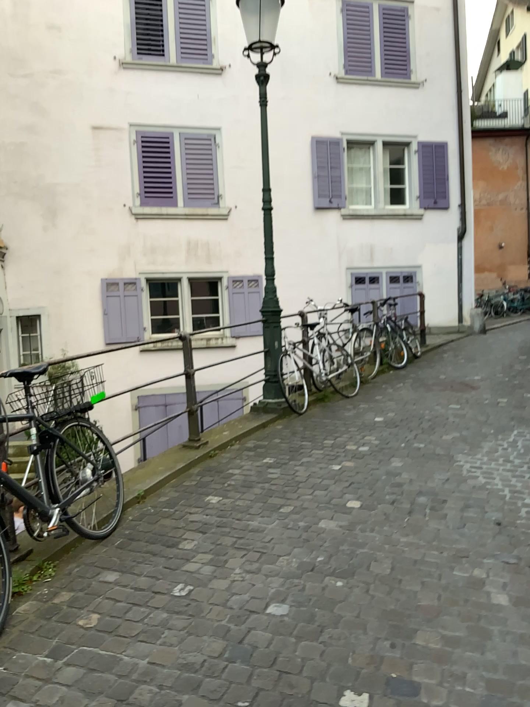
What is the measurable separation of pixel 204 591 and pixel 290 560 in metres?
0.48

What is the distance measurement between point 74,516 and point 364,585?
173 cm

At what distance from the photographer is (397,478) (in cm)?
405

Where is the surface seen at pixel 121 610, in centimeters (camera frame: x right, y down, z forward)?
(-62, 111, 255)

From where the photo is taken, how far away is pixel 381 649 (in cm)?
224

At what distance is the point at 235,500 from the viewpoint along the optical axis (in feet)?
12.4

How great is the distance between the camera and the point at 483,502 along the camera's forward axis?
140 inches

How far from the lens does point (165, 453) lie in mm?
4844

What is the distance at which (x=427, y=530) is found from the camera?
323cm

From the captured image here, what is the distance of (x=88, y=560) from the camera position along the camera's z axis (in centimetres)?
299

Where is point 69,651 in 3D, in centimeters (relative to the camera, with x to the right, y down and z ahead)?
(-76, 116, 229)

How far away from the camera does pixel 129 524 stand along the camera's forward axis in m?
3.42

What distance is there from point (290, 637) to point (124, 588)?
2.78 ft

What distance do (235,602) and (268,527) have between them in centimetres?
78

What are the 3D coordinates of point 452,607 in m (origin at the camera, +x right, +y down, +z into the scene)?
(0.79, 1.08, 2.50)

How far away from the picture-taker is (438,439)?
4.83 meters
